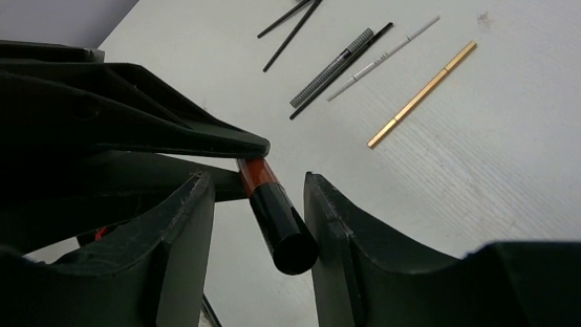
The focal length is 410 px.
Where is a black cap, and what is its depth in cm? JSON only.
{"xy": [282, 234], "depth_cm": 12.1}
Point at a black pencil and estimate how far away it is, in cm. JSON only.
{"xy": [340, 71], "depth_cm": 49.0}
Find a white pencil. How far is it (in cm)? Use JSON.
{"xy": [387, 56], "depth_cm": 46.5}
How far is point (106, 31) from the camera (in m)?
0.772
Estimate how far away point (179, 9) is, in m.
0.666
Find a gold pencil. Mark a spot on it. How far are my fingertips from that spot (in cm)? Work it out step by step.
Where the fingertips would meet: at (257, 180), depth: about 14.9 cm
Gold pencil: at (422, 94), depth: about 43.2 cm
Ahead = object depth - fingertip depth = 43.2 - 14.9 = 28.3 cm
Right of the fingertips: about 17.3 cm
Down from the fingertips: about -5.0 cm
Straight-line distance = sqrt(ahead^2 + right^2 + down^2) = sqrt(28.3^2 + 17.3^2 + (-5.0)^2) = 33.5 cm
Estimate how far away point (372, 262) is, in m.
0.066
